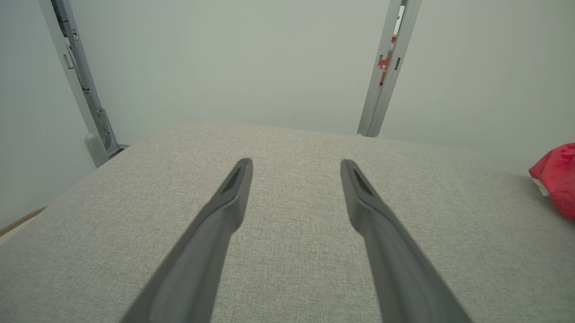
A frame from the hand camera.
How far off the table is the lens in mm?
204
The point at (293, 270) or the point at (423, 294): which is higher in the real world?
point at (423, 294)
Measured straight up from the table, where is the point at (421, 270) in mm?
148
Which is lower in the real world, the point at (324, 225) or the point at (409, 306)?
point at (324, 225)
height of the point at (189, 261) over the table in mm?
145
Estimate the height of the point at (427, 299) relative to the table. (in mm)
149
